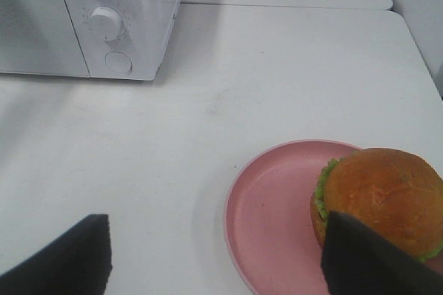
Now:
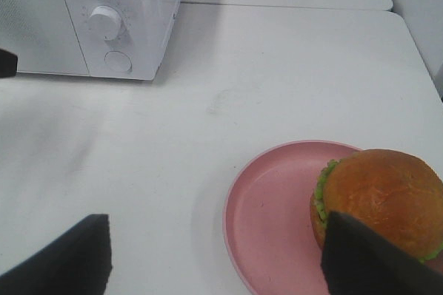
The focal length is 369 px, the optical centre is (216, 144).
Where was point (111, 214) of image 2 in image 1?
[111, 214]
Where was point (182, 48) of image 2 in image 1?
[182, 48]
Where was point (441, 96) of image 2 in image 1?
[442, 95]
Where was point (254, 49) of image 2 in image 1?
[254, 49]
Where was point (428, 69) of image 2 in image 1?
[428, 68]
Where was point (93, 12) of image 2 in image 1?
[93, 13]
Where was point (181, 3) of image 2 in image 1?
[181, 3]
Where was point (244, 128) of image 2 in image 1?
[245, 128]
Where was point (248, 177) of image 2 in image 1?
[248, 176]
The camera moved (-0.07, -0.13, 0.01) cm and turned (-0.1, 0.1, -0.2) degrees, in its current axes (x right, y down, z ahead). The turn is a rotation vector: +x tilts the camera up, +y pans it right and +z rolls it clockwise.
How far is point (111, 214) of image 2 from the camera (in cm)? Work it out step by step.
Same point in image 1: (111, 214)
Lens distortion: small
Without the rotation = (111, 214) rotated by (0.1, -0.1, 0.2) degrees = (110, 213)
Parallax in x = 110 - 111 = -1 px, too small to triangulate
Depth by eye ≈ 40.3 cm
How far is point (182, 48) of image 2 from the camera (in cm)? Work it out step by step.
Same point in image 1: (182, 48)
Lens distortion: small
Without the rotation = (182, 48) rotated by (0.1, -0.1, 0.2) degrees = (182, 47)
Parallax in y = 47 - 48 = -1 px, too small to triangulate
Depth by eye ≈ 60.1 cm
